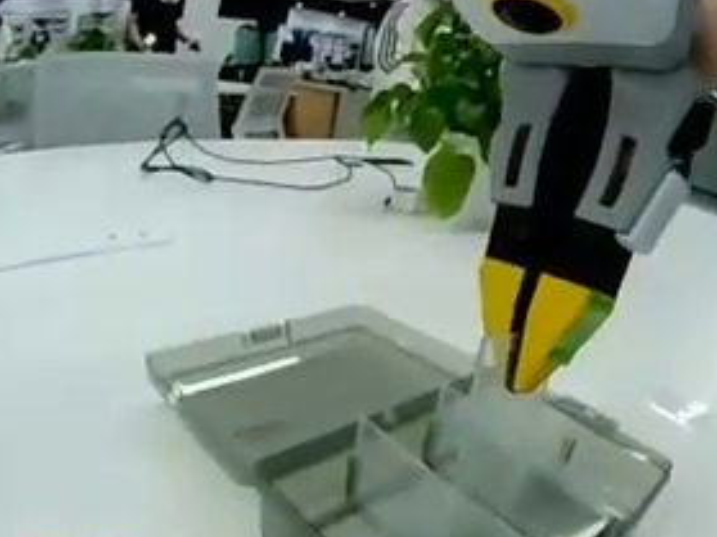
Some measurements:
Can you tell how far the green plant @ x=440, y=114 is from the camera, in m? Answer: The camera is 0.685 m from the green plant @ x=440, y=114.
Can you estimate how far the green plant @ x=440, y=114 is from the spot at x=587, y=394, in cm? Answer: 44.0 cm or so.
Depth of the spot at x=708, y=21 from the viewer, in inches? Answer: About 6.0 in from the camera.
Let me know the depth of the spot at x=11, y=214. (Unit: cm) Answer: That's 56.5 cm.
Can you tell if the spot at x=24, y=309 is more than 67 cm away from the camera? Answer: no
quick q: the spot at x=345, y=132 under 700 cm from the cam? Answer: yes
